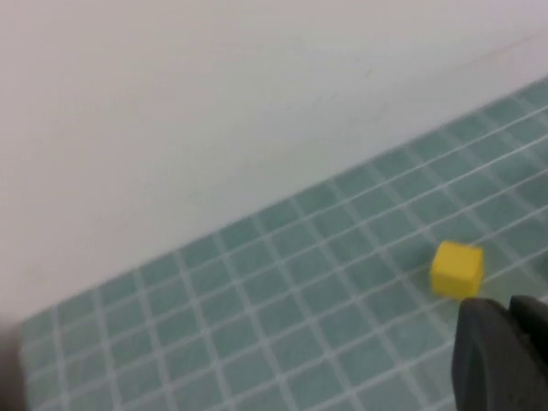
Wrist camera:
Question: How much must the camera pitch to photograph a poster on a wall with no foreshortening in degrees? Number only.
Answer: 43

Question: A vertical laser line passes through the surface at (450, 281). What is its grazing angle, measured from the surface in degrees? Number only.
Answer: 1

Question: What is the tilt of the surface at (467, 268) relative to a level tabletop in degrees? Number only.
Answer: 2

